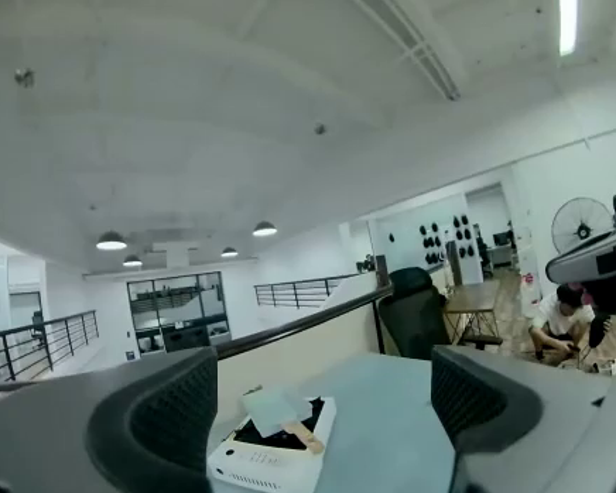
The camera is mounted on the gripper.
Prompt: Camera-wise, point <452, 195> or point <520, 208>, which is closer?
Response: I'd say point <520, 208>.

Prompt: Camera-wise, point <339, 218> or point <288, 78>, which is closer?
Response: I'd say point <288, 78>.

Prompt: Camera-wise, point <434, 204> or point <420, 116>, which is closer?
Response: I'd say point <420, 116>.

